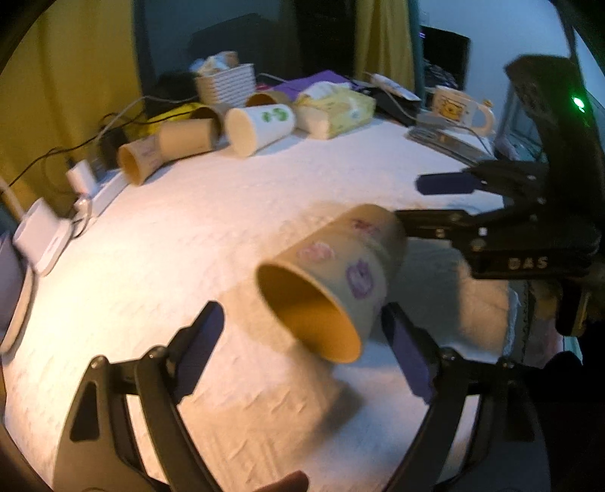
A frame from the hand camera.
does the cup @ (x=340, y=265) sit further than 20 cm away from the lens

No

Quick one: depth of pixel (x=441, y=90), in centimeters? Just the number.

32.0

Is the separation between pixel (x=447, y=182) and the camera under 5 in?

No

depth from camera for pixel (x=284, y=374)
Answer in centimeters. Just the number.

12.8

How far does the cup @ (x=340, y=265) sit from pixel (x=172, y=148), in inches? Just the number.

13.0

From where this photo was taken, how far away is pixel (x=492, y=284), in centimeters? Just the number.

15.3

